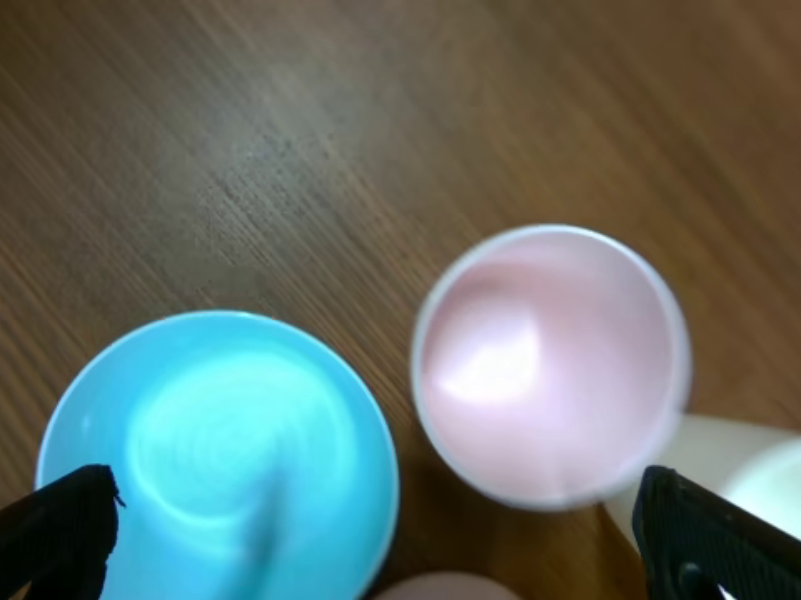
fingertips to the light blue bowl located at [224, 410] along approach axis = 4.4in
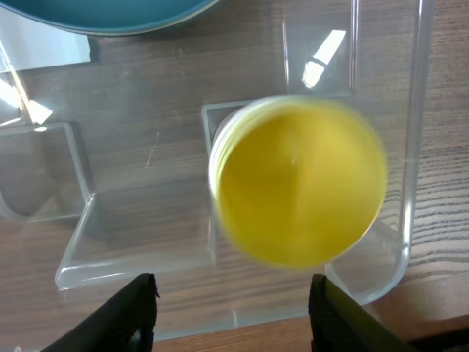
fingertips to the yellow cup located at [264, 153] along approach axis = 2.2in
